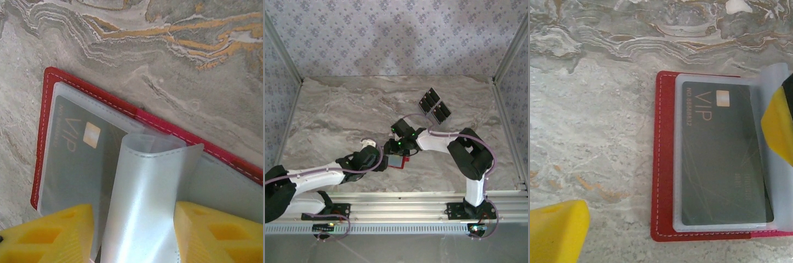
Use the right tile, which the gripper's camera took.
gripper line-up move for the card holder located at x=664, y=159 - left 1.9 centimeters; up 0.1 centimeters
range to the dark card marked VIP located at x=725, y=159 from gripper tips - 4.4 centimeters
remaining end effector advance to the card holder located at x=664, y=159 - 4.1 centimeters
